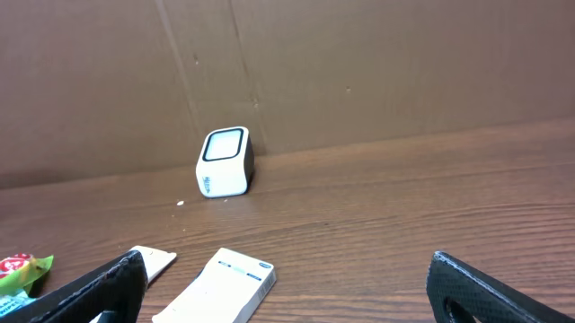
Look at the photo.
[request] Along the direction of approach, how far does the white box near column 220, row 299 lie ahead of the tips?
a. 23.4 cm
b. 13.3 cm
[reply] b
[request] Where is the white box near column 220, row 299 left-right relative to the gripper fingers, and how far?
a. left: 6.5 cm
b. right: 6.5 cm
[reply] a
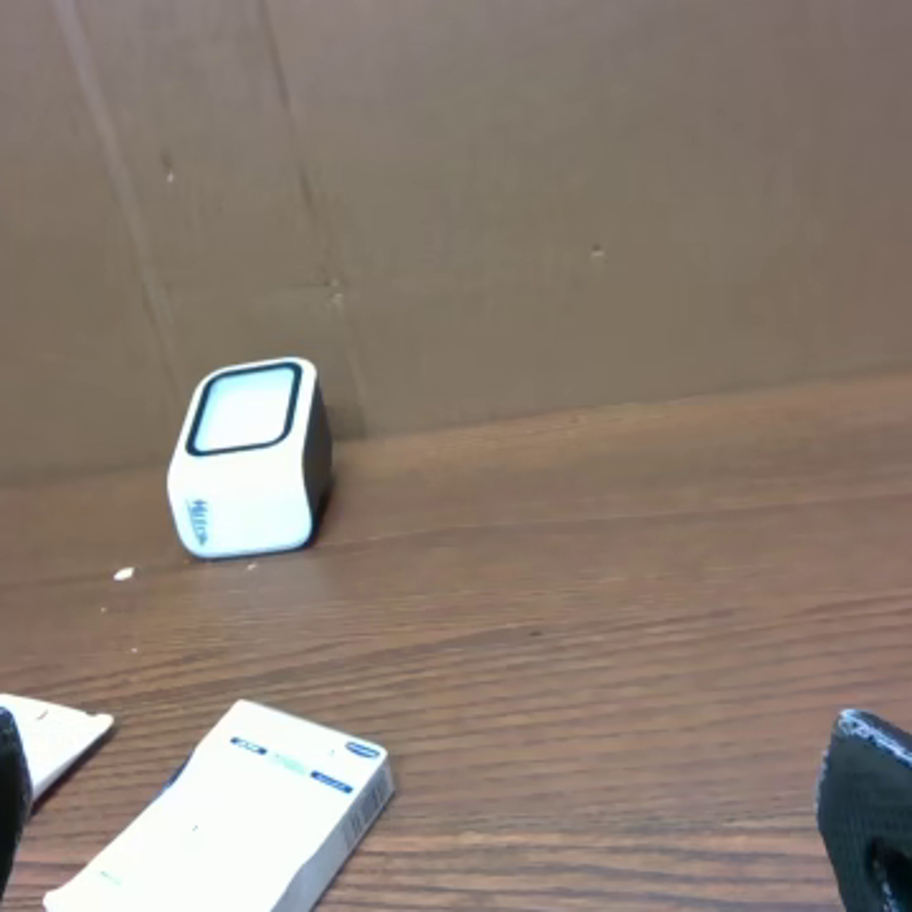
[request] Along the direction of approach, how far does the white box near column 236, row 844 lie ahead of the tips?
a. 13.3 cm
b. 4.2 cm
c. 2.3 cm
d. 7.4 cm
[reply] a
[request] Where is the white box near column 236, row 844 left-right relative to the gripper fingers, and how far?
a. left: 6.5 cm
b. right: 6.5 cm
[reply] a
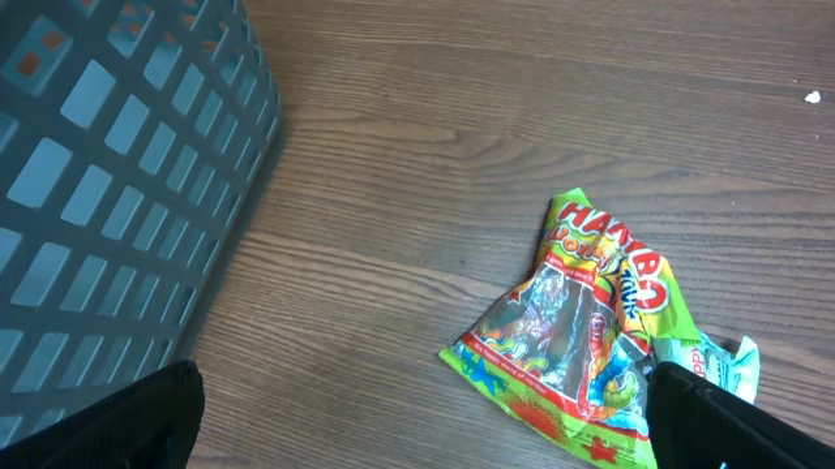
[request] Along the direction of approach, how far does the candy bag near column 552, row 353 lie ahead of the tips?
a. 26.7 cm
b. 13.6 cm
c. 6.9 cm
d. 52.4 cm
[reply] b
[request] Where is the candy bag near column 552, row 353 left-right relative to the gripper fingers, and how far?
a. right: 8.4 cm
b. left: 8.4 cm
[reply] a
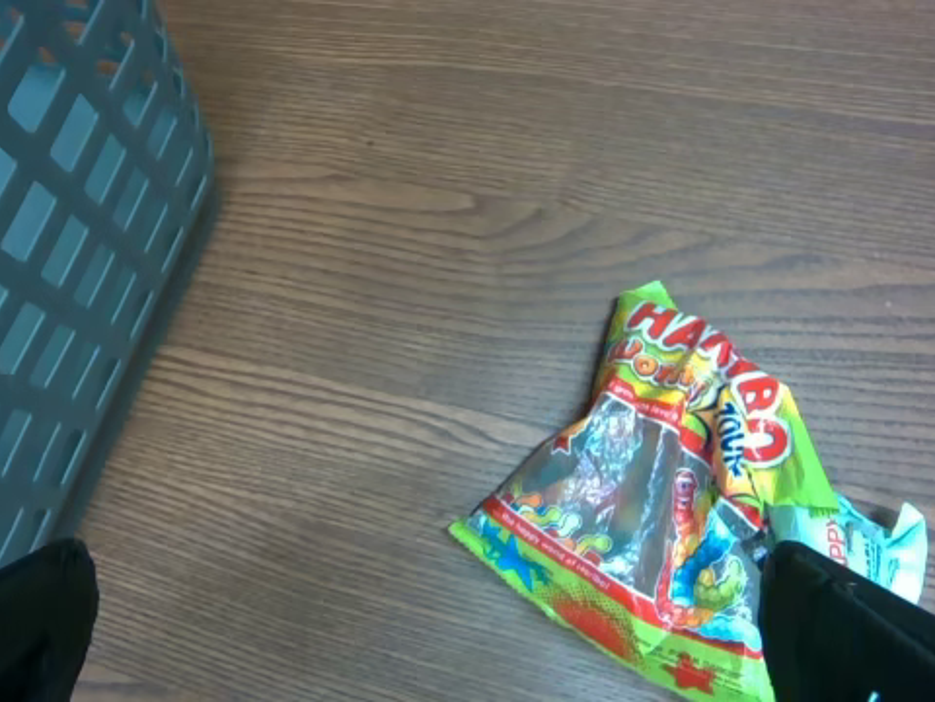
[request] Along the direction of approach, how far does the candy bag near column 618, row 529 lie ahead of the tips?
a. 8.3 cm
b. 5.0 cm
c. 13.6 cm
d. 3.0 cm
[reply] c
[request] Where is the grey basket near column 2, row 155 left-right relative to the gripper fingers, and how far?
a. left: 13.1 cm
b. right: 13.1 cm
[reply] a
